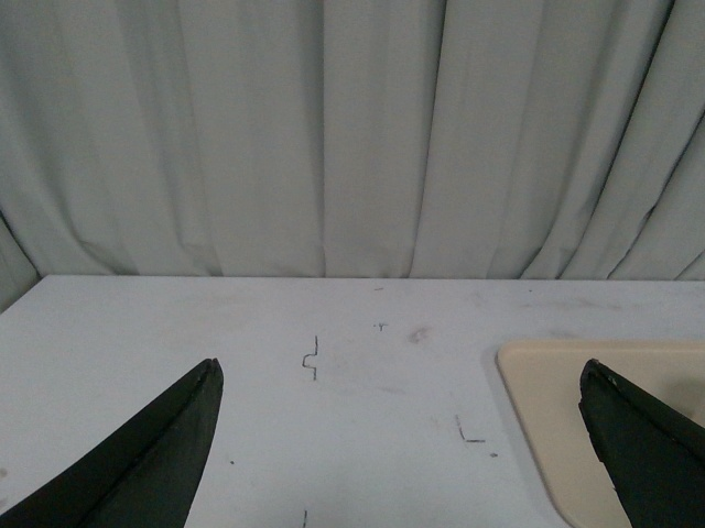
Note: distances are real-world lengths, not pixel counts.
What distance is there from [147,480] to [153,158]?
0.495m

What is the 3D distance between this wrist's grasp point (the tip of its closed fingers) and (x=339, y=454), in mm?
308

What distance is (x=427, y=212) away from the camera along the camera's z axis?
1.775 ft

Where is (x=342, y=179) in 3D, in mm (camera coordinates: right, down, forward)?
(-12, -106, 514)

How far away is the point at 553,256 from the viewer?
0.599 metres

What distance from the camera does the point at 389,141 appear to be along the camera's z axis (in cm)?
48.7

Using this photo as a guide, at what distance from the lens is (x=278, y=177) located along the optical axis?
1.693ft

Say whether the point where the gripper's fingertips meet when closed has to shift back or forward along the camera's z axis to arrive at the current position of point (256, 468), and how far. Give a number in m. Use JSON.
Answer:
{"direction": "forward", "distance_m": 0.262}

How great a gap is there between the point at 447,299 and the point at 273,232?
0.245m

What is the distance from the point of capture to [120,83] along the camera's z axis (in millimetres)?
447

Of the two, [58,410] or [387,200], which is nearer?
[58,410]

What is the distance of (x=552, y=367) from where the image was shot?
47.1cm

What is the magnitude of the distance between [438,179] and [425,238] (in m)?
0.084

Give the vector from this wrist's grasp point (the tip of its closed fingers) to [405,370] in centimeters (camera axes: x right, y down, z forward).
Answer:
(4.8, 8.5, 36.6)

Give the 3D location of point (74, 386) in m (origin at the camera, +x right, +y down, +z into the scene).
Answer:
(-0.282, 0.118, 0.441)

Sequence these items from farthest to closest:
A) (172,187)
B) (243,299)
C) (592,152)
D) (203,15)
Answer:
1. (243,299)
2. (172,187)
3. (592,152)
4. (203,15)

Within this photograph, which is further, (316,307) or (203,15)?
(316,307)

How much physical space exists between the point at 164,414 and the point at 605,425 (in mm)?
87

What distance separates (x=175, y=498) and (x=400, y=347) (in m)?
0.431

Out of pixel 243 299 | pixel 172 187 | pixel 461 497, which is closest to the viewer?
pixel 461 497

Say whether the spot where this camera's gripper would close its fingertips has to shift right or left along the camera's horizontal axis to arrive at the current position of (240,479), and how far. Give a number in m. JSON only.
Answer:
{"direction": "left", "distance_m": 0.099}

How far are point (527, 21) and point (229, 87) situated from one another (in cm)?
30.2

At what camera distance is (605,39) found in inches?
17.25

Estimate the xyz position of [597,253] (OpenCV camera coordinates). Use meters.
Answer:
(0.332, -0.023, 0.591)

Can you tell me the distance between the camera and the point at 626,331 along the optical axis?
1.745ft

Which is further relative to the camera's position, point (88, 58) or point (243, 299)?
point (243, 299)

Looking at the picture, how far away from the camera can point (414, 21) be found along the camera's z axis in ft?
1.382
